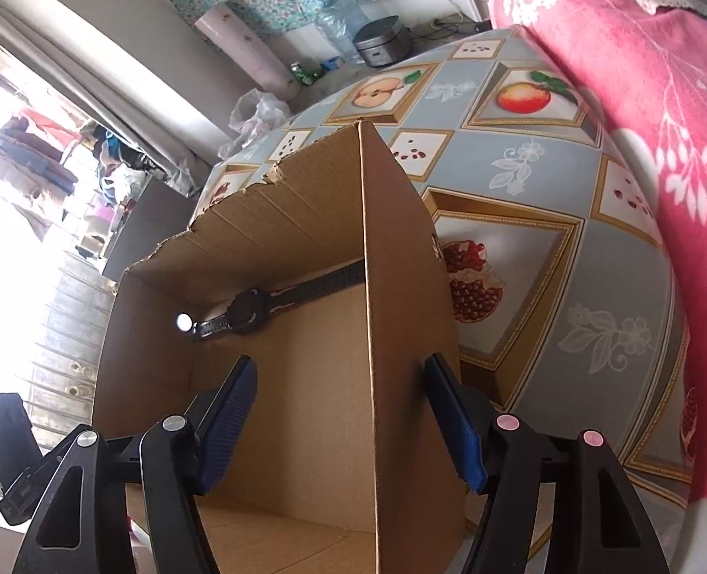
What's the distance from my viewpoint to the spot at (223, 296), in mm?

287

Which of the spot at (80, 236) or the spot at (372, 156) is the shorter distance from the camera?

spot at (372, 156)

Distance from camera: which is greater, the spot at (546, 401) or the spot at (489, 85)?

spot at (489, 85)

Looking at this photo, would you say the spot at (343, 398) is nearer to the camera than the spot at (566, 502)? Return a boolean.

false

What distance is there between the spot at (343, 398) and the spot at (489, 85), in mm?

292

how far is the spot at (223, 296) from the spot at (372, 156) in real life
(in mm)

216

